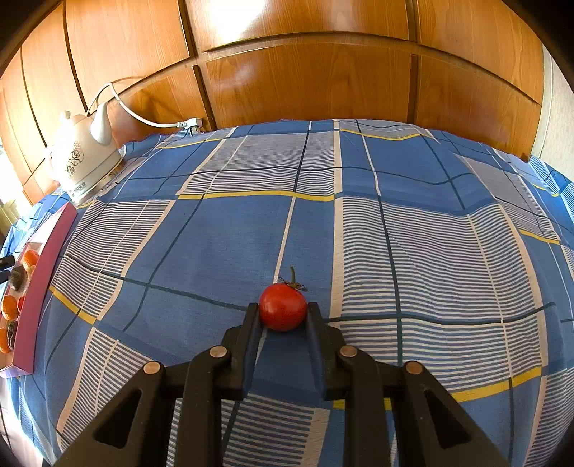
[request] Which is the more distant of point (156, 116) and point (325, 287)?
[reply] point (156, 116)
[request] Which is the more distant of point (418, 167) and point (428, 97)?
[reply] point (428, 97)
[request] Which is the more distant of point (354, 411) and point (393, 224)?
[reply] point (393, 224)
[request] Is the camera more than 500 mm away from point (389, 107)? Return a boolean.
[reply] false
[request] Give me the direct distance from point (389, 107) to point (418, 167). A rough figure will do.
[reply] about 193 mm
[request] Estimate how far point (156, 116) lies from point (325, 287) in the physical scene. A rough figure will do.
[reply] about 503 mm
[request] How far are point (393, 224) and point (354, 411) from each other? A rough figure will do.
[reply] about 143 mm
